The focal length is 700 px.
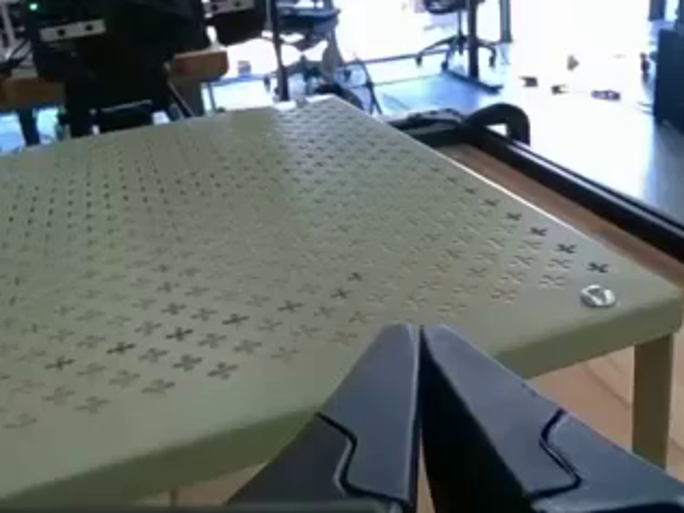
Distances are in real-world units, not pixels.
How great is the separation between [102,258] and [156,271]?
1.05 inches

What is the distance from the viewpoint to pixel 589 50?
4.67 m

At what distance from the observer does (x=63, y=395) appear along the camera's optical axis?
17.5cm

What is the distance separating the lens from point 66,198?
1.056 ft

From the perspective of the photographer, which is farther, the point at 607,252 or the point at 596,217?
the point at 596,217

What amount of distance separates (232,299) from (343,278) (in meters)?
0.04

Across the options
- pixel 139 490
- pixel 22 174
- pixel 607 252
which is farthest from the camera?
pixel 22 174

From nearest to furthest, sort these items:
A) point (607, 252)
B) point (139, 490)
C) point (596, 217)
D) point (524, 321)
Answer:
point (139, 490) → point (524, 321) → point (607, 252) → point (596, 217)

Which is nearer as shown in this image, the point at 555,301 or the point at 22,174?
the point at 555,301

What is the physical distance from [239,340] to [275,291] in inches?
1.19

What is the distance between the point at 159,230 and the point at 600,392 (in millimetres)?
242

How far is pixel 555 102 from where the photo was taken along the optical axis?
4.43 m

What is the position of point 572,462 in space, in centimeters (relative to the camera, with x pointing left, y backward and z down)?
(-2.1, -6.4, 1.9)

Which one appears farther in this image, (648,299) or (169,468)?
(648,299)

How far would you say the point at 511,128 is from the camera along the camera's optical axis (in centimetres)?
80.4

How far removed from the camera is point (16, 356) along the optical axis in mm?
194

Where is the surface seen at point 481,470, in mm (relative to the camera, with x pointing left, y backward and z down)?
(-15, -73, 22)

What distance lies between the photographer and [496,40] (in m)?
4.84

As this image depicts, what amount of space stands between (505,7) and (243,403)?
5.01 metres

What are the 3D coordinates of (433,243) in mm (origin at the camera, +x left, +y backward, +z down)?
(-32, -242, -5)

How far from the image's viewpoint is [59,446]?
156 mm

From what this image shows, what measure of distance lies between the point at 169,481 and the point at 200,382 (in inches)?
1.10

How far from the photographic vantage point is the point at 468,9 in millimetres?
4712
